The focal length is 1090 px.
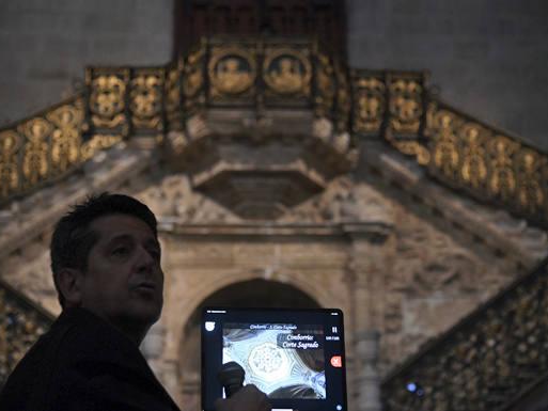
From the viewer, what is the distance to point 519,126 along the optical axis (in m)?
12.9

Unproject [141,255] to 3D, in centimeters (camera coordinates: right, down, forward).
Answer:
(-32, 12, 265)

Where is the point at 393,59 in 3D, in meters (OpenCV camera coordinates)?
(1.43, -1.75, 13.05)

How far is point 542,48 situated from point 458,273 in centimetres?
390

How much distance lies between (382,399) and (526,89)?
5918 mm

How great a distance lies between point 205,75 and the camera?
10.4 metres

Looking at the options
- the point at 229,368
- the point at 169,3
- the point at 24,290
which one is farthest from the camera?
the point at 169,3

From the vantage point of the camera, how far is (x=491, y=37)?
13283 millimetres

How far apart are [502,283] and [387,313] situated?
1181 millimetres

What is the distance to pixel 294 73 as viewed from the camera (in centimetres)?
1049

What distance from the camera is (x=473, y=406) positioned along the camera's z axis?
820 cm

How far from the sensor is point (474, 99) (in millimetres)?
12962

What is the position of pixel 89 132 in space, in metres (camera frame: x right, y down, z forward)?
(-1.90, -0.75, 11.22)

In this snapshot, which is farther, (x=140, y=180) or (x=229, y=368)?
(x=140, y=180)

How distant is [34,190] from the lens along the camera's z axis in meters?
10.7

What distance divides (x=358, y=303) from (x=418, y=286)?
0.65m

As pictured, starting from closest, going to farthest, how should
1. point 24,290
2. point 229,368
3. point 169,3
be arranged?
point 229,368, point 24,290, point 169,3

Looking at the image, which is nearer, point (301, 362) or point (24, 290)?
point (301, 362)

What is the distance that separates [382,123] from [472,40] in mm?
2703

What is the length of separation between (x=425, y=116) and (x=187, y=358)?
349 centimetres

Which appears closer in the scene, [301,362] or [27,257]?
[301,362]

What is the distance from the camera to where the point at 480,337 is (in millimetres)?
8352

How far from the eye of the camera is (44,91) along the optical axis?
41.8 ft
